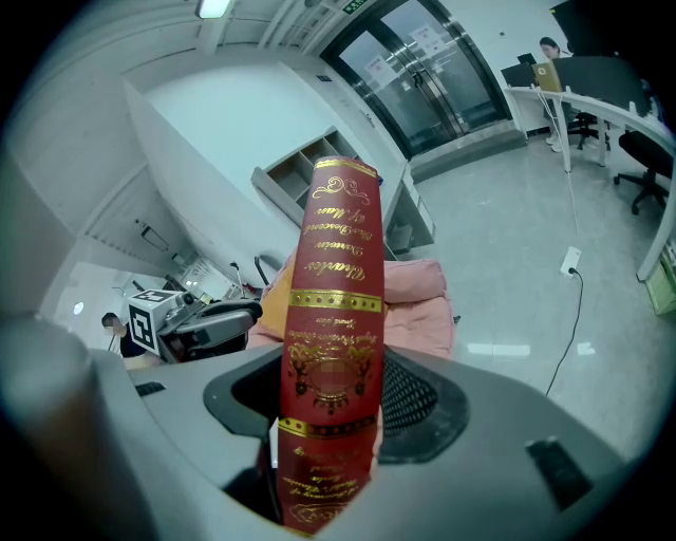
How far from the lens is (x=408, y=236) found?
1159mm

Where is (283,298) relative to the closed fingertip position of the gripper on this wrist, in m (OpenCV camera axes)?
(-0.219, 0.071, 0.534)

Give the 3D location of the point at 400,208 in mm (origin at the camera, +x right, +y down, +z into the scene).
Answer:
(524, -500, 1228)

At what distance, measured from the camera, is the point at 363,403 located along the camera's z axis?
0.217 feet

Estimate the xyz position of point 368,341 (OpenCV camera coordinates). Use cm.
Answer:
(1.5, 3.6, 7.3)

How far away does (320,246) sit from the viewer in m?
0.080

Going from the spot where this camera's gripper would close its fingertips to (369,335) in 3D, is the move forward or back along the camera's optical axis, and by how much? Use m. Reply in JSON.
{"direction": "back", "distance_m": 0.032}

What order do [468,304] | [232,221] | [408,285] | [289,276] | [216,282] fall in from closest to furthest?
1. [408,285]
2. [289,276]
3. [468,304]
4. [232,221]
5. [216,282]

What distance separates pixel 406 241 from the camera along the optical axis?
113.5cm

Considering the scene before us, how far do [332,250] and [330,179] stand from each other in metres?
0.053

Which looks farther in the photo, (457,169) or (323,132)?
(457,169)

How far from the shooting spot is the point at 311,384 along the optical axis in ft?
0.204

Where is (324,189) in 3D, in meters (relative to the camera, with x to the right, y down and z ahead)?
(-0.008, -0.050, 0.094)

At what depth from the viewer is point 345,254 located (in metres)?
0.079

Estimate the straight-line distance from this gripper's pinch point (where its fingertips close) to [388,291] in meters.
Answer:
0.597

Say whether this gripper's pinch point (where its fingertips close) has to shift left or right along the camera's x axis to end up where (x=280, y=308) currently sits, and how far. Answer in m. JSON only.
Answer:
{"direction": "left", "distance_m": 0.226}

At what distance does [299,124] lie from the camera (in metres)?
1.000

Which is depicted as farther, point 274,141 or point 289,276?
point 274,141

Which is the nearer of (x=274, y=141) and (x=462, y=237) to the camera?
(x=274, y=141)

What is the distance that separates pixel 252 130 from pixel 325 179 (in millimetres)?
1217

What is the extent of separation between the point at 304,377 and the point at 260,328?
0.725 m

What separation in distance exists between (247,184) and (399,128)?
2.707 m

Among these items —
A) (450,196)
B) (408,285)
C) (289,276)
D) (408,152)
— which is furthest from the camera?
(408,152)

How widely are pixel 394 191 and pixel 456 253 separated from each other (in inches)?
29.72

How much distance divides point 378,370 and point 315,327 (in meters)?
0.042

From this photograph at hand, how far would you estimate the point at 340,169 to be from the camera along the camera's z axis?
3.83 inches

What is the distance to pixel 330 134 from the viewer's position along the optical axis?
3.492ft
